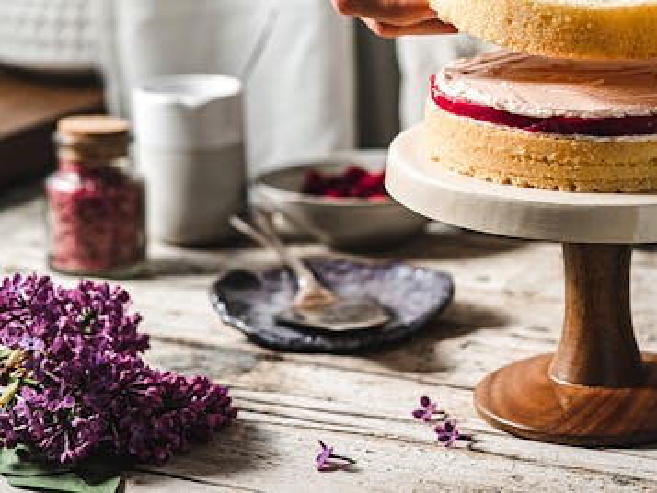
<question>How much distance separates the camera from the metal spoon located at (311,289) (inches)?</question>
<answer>The depth is 65 inches.</answer>
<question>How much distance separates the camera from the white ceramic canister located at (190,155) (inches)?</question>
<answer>The depth is 71 inches.</answer>
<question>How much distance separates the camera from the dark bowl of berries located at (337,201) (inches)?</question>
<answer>The depth is 69 inches.</answer>
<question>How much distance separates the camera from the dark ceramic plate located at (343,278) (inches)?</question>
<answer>The depth is 67 inches.</answer>
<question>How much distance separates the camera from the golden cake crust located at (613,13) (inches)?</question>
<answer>The depth is 54 inches.</answer>
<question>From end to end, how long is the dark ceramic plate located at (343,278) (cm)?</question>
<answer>Estimated 15 centimeters.</answer>
